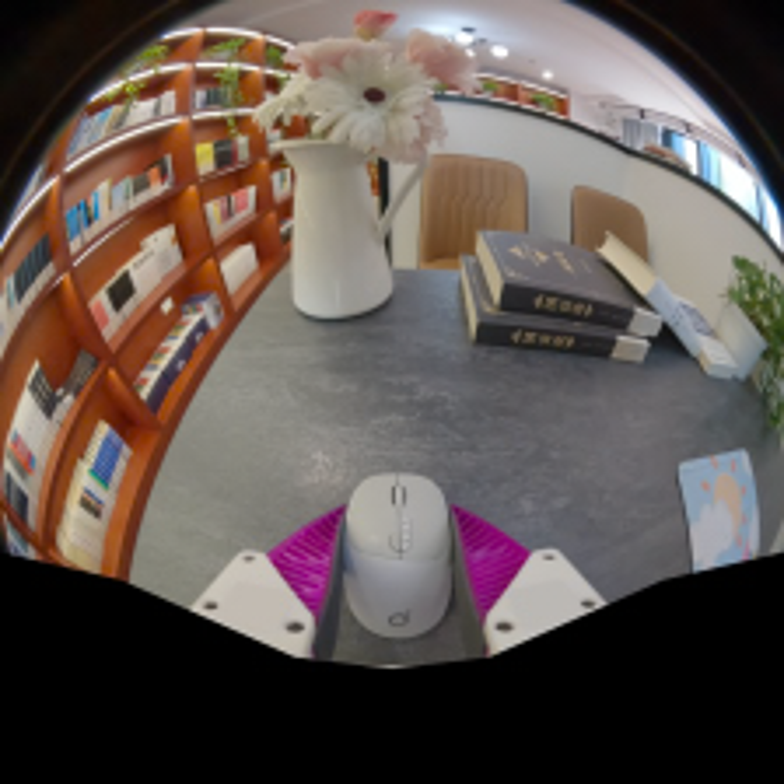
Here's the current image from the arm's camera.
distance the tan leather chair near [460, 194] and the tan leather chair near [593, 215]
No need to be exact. 0.49 m
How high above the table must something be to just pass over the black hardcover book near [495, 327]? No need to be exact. 0.03 m
